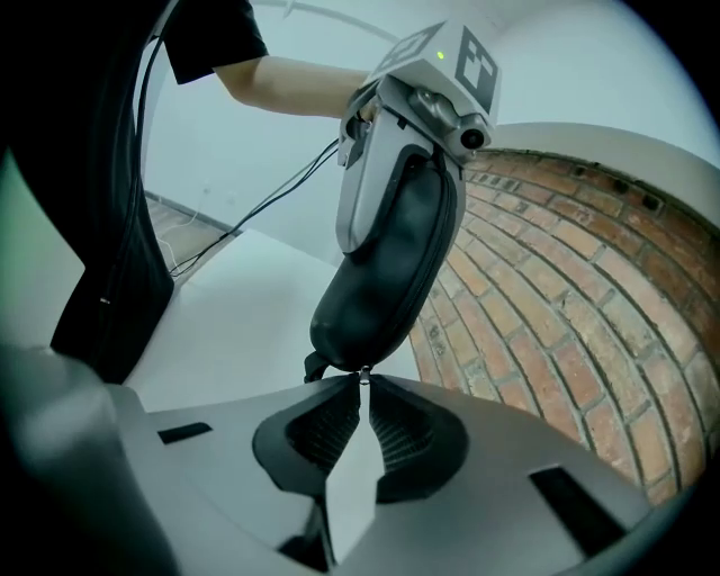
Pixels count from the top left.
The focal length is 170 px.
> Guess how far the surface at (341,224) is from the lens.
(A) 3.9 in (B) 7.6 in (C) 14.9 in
A
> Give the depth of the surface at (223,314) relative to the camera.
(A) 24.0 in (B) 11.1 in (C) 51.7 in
B
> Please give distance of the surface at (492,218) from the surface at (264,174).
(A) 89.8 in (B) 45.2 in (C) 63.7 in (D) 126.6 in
C
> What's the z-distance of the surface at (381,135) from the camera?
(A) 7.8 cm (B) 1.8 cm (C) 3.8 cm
A
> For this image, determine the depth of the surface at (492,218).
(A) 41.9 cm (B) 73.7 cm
A
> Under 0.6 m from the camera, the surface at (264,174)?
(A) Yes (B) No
B
